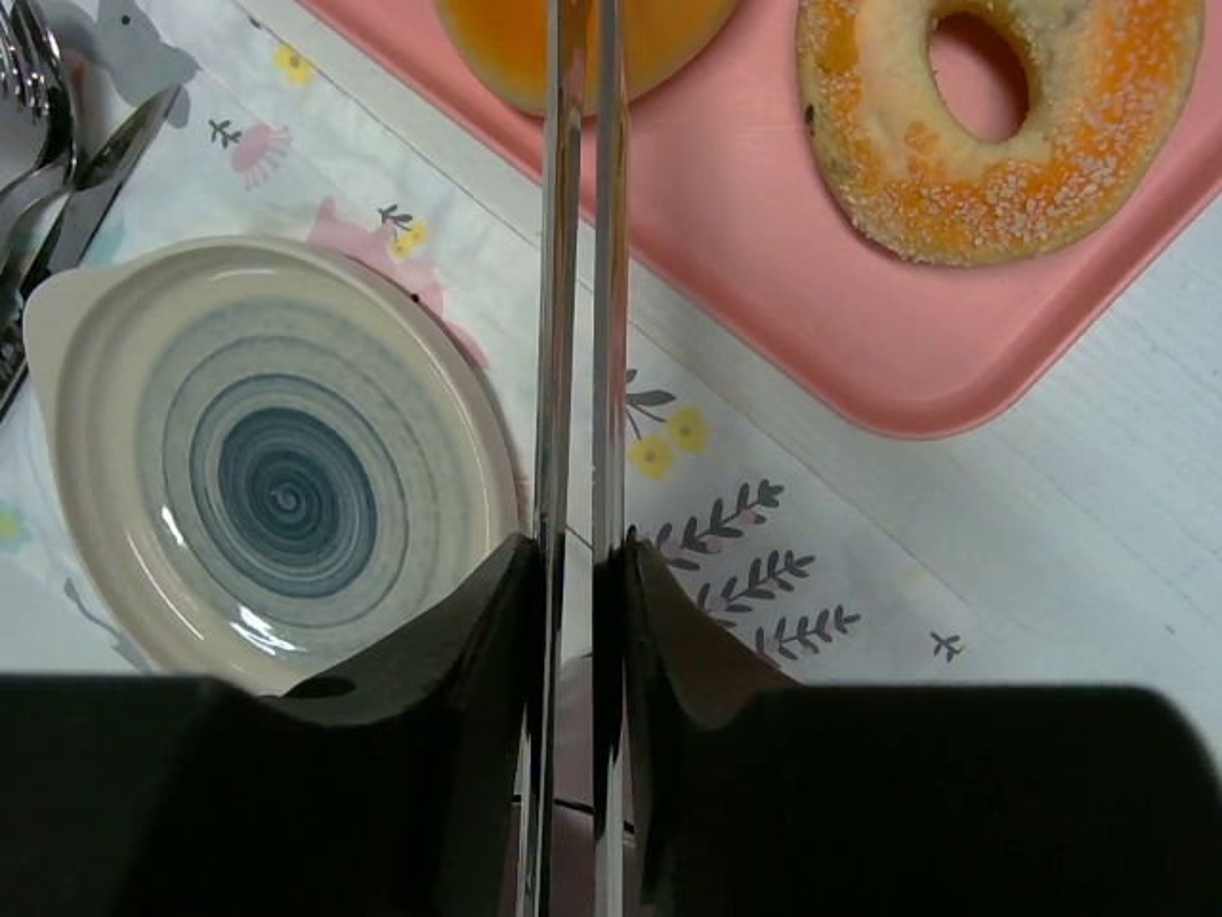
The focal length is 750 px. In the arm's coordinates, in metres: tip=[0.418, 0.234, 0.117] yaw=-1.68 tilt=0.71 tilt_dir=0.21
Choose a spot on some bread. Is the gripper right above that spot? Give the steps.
Bread: at (493, 35)
Going straight down, the gripper lands at: (671, 455)
Offset right in the image ≈ -0.041 m
Offset up in the image ≈ 0.114 m
Image right, in the arm's axes = (cos(yaw), sin(yaw)) = (cos(-1.68), sin(-1.68)) = (-0.109, -0.994)
Image up, in the arm's axes = (-sin(yaw), cos(yaw)) = (0.994, -0.109)
Move = offset right * image right + offset up * image up = -0.041 * (-0.109, -0.994) + 0.114 * (0.994, -0.109) = (0.118, 0.028) m
Target = tip + move = (0.418, 0.234) + (0.118, 0.028) = (0.536, 0.262) m
Length of the move = sqrt(0.118^2 + 0.028^2) = 0.121 m
Lined up (within 0.02 m)? 0.121 >= 0.02, so no
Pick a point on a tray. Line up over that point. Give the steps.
Tray: at (802, 287)
Going straight down, the gripper lands at: (671, 455)
Offset right in the image ≈ 0.038 m
Offset up in the image ≈ 0.054 m
Image right, in the arm's axes = (cos(yaw), sin(yaw)) = (cos(-1.68), sin(-1.68)) = (-0.109, -0.994)
Image up, in the arm's axes = (-sin(yaw), cos(yaw)) = (0.994, -0.109)
Move = offset right * image right + offset up * image up = 0.038 * (-0.109, -0.994) + 0.054 * (0.994, -0.109) = (0.050, -0.044) m
Target = tip + move = (0.418, 0.234) + (0.050, -0.044) = (0.468, 0.190) m
Length of the move = sqrt(0.050^2 + (-0.044)^2) = 0.067 m
Lined up to begin with (within 0.02 m)? 0.067 >= 0.02, so no
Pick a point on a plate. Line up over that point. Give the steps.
Plate: at (86, 440)
Going straight down, the gripper lands at: (671, 455)
Offset right in the image ≈ -0.226 m
Offset up in the image ≈ -0.006 m
Image right, in the arm's axes = (cos(yaw), sin(yaw)) = (cos(-1.68), sin(-1.68)) = (-0.109, -0.994)
Image up, in the arm's axes = (-sin(yaw), cos(yaw)) = (0.994, -0.109)
Move = offset right * image right + offset up * image up = -0.226 * (-0.109, -0.994) + (-0.006) * (0.994, -0.109) = (0.019, 0.225) m
Target = tip + move = (0.418, 0.234) + (0.019, 0.225) = (0.437, 0.459) m
Length of the move = sqrt(0.019^2 + 0.225^2) = 0.226 m
Lined up to begin with (within 0.02 m)? 0.226 >= 0.02, so no
